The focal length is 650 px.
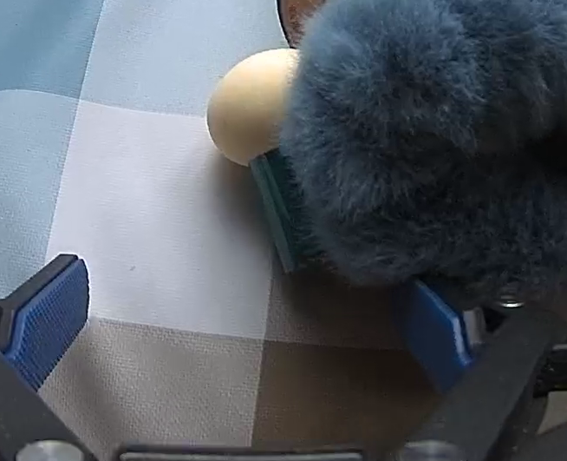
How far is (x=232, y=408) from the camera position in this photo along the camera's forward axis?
0.575ft

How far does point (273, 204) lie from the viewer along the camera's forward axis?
0.545 feet

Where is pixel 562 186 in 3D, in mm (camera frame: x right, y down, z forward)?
(65, -8, 142)

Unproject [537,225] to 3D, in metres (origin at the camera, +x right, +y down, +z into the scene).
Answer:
(0.059, 0.000, 0.142)

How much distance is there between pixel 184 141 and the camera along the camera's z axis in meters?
0.189

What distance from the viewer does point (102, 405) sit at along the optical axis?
173mm

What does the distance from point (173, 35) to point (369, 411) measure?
129mm

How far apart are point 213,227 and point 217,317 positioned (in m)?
0.026

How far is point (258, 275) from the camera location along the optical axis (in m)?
0.181

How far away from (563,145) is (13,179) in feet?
0.492

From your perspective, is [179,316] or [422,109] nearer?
[422,109]

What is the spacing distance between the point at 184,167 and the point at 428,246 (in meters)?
0.080

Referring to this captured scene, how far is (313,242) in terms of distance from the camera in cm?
16.5

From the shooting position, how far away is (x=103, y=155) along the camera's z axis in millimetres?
185

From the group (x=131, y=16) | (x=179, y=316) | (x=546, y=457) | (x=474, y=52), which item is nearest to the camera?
(x=546, y=457)

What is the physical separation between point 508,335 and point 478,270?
0.047 meters

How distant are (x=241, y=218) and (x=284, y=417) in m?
0.058

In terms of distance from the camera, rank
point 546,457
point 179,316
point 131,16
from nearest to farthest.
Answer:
point 546,457 < point 179,316 < point 131,16

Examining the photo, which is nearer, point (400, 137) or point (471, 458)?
point (471, 458)

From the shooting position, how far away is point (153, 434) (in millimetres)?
174

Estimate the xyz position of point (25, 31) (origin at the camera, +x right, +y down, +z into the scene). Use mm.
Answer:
(-85, -64, 195)

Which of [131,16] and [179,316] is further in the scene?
[131,16]

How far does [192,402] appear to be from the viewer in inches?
6.87
